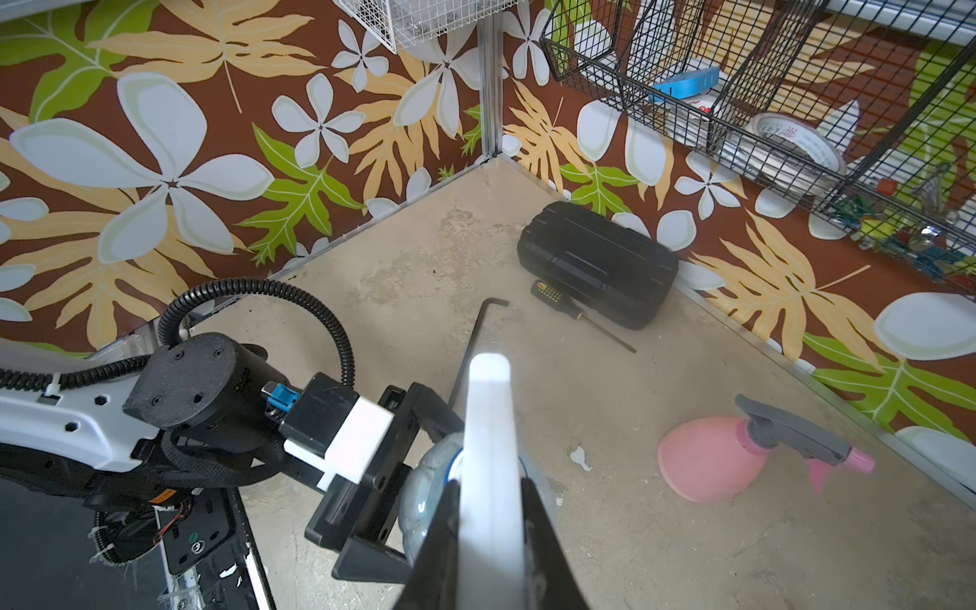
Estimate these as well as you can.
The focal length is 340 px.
position of the pink bottle wrt camera, x right, y up, z backward, units centimetres?
Answer: (24.1, -14.8, -36.2)
